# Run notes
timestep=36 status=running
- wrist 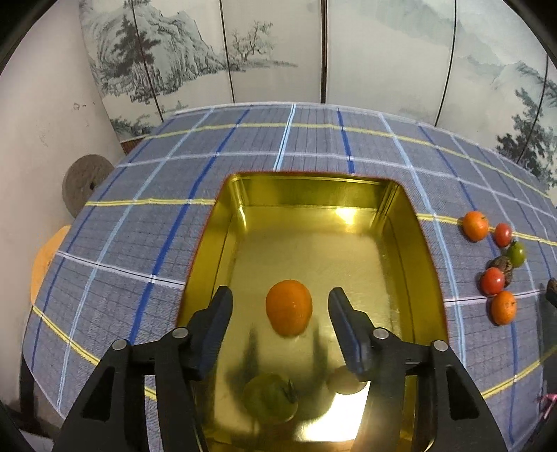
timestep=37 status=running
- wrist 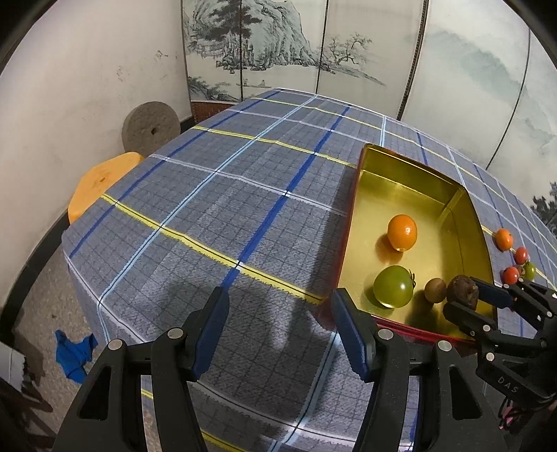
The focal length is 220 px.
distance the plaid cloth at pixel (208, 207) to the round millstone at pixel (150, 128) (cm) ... 137.6
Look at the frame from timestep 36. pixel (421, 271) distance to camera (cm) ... 14.0
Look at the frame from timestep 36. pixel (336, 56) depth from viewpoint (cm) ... 56.6
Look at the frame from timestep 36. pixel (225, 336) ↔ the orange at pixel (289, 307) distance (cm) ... 6.1
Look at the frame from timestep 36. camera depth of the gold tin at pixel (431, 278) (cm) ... 12.6
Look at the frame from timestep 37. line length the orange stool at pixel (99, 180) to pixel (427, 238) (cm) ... 85.1
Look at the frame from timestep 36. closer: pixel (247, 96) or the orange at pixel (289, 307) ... orange at pixel (289, 307)
